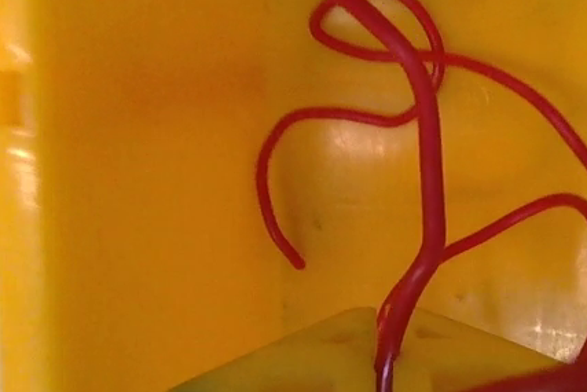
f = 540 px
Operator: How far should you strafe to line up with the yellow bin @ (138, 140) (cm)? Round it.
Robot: Should be 4cm left.
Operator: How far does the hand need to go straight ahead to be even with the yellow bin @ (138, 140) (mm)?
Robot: 6mm in the pointing direction.
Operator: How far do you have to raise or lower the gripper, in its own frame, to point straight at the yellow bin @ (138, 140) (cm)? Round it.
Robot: It's 3cm up.
